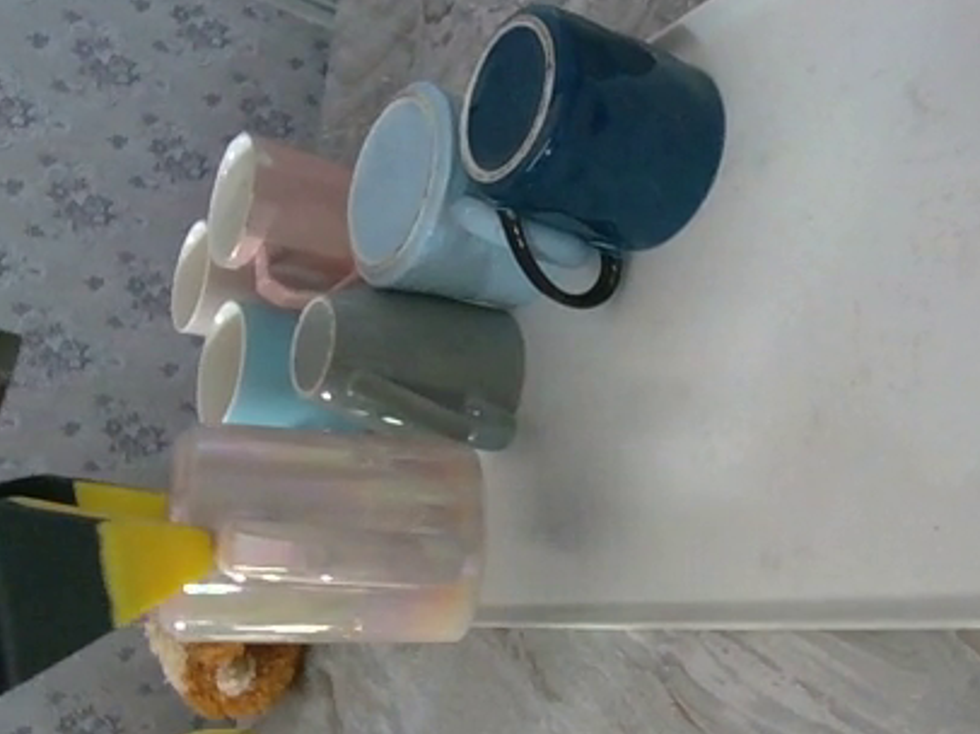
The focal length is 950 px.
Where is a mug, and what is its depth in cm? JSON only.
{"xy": [595, 134], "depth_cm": 37.6}
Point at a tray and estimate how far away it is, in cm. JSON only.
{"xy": [814, 423], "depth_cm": 35.2}
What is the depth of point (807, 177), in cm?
37.1
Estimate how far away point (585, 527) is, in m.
0.448
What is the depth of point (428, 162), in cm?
44.2
